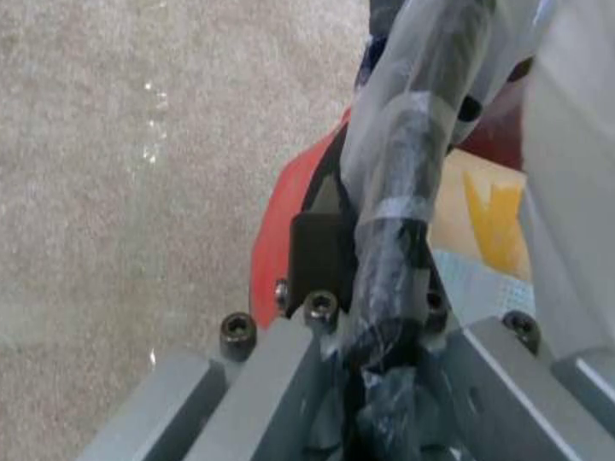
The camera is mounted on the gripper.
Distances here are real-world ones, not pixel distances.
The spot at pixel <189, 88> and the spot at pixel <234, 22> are 0.10 m apart.
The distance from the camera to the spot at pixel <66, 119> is 0.39 m.
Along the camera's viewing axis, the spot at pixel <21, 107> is 0.38 m out.
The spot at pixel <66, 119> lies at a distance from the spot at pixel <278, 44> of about 0.25 m.
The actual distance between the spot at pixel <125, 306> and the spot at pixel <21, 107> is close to 0.17 m.
